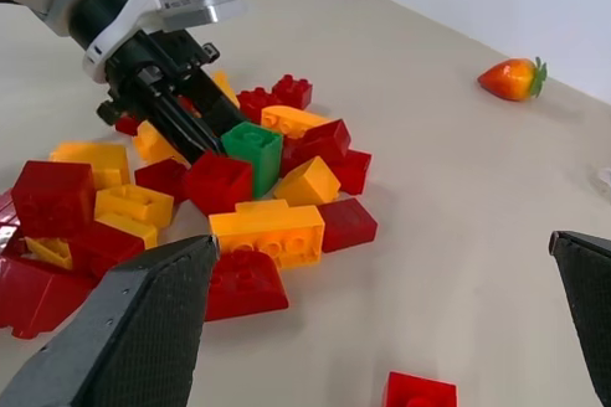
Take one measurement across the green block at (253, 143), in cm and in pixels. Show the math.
True size ≈ 4.6 cm
Edges: (241, 123), (276, 180)
Apparent size = √((276 − 241)² + (180 − 123)²) = 67 px
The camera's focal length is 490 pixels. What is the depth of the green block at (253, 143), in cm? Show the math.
Depth = focal length × true size ÷ apparent size = 490 × 4.6 ÷ 67 = 33.6 cm
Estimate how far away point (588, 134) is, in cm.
55.5
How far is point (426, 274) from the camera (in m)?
0.315
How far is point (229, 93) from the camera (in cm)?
40.1
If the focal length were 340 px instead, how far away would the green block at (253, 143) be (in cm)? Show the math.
Depth = focal length × true size ÷ apparent size = 340 × 4.6 ÷ 67 = 23.3 cm
